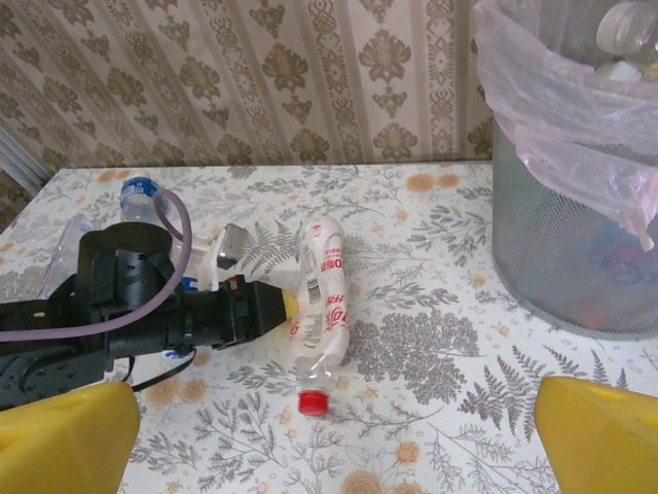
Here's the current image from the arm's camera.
### What's the camera depth reading for the red cap at 313,401? No need to be exact. Tell me briefly.
It's 39cm away.

### Which one's nearer, pixel 430,393 or pixel 586,259? Tell me briefly.
Pixel 586,259 is the nearer one.

### Is the bin at 576,247 more distant from the camera than 79cm? (Y/N)
N

### How far would I have to move to get from pixel 141,202 to the red cap at 313,401 in a straight line? No need to be exact. Tell me briefly.
~43cm

### Let me know the depth of pixel 477,105. No need to be exact. Tell me briefly.
That's 55cm.

### Depth to pixel 319,249, please. No need to be exact. Tell me briefly.
48cm or so.

### Tell me if pixel 204,465 is nearer to the camera than 20cm. (Y/N)
N

### What's the distance from my viewpoint to pixel 141,202? No need to be exact. Tell me briefly.
It's about 63cm away.

